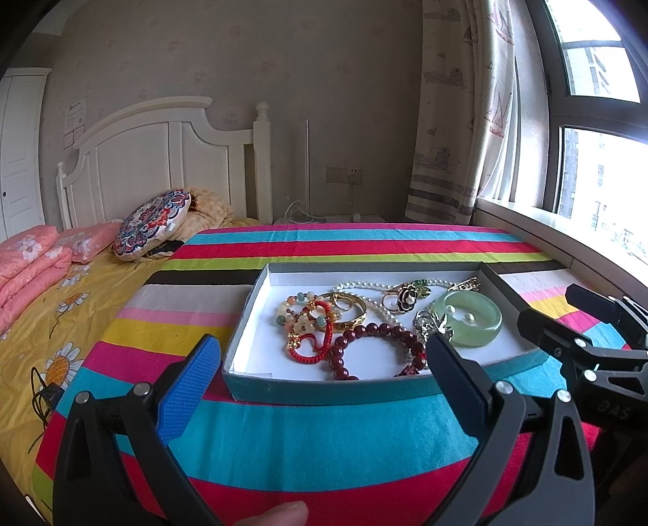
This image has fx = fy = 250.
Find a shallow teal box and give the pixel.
column 324, row 390
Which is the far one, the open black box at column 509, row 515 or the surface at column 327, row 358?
can't see any open black box
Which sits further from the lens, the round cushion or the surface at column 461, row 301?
round cushion
